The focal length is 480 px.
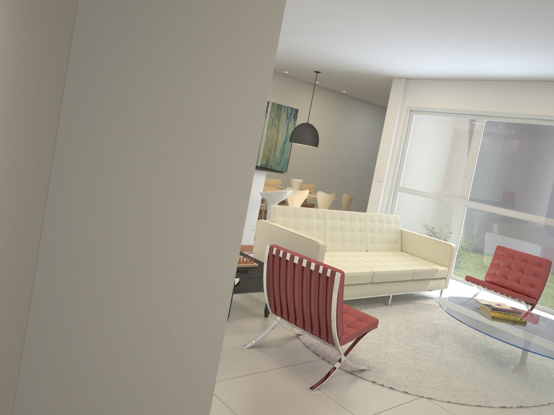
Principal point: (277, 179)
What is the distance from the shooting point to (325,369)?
3.52 metres

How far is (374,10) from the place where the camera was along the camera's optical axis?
5.18m

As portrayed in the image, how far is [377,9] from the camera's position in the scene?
5124 mm

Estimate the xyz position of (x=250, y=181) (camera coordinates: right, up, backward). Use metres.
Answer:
(-0.11, -0.01, -2.05)

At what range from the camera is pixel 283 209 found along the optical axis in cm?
527

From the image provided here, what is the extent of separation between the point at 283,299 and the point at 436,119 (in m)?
5.64

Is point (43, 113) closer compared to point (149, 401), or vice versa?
point (43, 113)

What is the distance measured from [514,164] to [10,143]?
22.7 feet

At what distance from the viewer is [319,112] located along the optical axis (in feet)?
38.3

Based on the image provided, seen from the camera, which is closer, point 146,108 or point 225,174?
point 146,108

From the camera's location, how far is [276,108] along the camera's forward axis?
424 inches

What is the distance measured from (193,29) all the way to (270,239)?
3.48 meters

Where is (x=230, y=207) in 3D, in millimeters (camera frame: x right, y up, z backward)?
(-194, -117, -2008)

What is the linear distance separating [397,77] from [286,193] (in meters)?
3.61

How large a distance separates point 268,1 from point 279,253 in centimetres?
203

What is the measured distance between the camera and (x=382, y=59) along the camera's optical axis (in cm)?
746

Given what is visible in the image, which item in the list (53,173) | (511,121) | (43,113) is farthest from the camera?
(511,121)

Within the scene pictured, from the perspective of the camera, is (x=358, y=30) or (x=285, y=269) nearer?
(x=285, y=269)

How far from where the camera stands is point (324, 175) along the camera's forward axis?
12.2m

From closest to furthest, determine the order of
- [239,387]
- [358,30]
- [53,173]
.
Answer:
[53,173]
[239,387]
[358,30]

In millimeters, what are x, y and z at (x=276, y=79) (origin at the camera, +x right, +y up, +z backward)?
(-6, 2219, -10663)

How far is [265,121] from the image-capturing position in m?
10.6

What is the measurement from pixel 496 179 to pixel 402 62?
2289 millimetres
